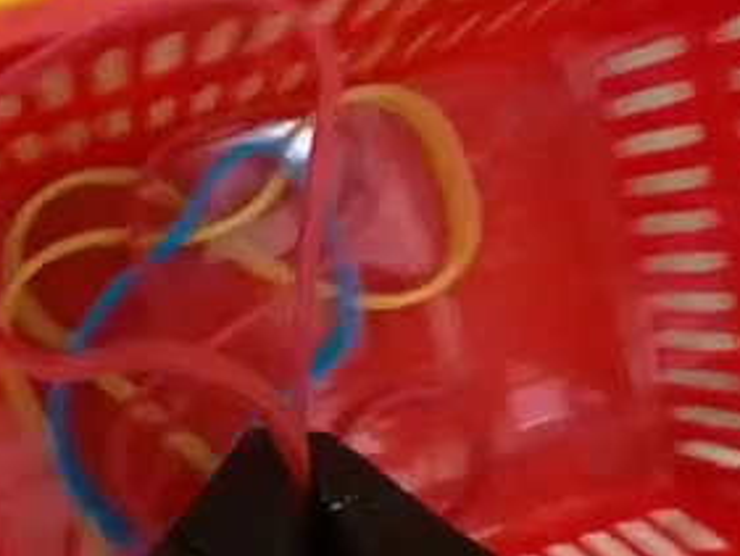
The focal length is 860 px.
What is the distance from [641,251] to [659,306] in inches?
0.42

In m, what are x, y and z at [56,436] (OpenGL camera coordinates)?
(-0.053, -0.027, -0.136)

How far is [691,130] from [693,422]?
0.176ft

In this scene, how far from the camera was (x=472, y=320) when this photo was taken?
16.1cm

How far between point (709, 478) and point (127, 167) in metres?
0.118

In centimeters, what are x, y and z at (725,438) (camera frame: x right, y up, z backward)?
(6.1, -2.9, -16.2)

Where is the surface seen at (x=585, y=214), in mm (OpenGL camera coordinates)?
(38, 11, -166)

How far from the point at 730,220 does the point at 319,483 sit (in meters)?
0.090

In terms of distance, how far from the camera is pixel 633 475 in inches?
6.78

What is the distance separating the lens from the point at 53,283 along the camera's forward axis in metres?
0.134

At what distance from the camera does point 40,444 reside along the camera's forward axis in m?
0.136

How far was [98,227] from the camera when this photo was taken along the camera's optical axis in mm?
136

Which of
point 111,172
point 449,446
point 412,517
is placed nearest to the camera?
point 412,517

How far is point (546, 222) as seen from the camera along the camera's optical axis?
0.164 m

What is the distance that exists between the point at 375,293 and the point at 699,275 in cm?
5.4

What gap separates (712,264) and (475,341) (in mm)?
40

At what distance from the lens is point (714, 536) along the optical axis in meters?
0.160

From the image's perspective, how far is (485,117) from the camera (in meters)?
0.158

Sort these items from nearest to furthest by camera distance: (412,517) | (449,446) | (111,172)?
(412,517) → (111,172) → (449,446)

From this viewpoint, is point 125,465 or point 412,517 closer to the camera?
point 412,517

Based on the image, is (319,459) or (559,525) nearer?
(319,459)

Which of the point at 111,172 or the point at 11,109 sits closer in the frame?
the point at 11,109

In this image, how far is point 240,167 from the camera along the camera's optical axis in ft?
0.466
